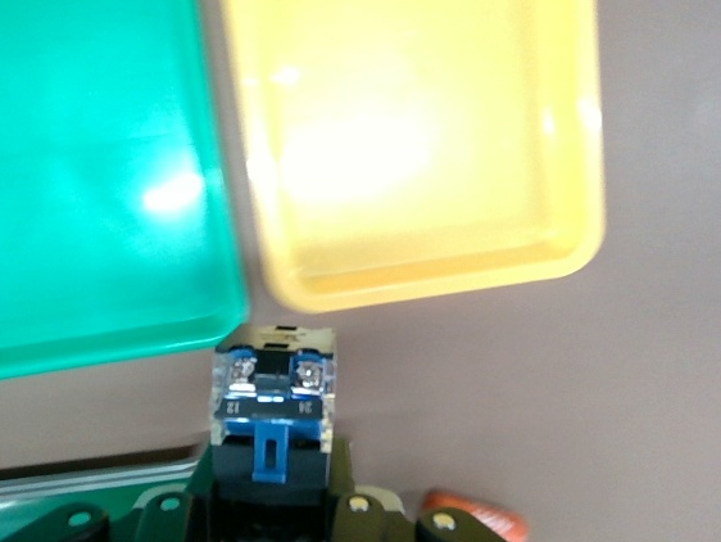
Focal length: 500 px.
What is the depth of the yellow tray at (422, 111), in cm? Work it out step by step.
True span ~ 26.9 cm
Edges: (246, 145), (600, 129)
Apparent span = sqrt((600 - 246)**2 + (145 - 129)**2) = 354 px
Distance from the camera = focal length * true span / apparent span = 500 * 26.9 / 354 = 38.0 cm
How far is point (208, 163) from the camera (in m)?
0.375
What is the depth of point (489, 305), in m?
0.420
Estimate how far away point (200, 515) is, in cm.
12.0
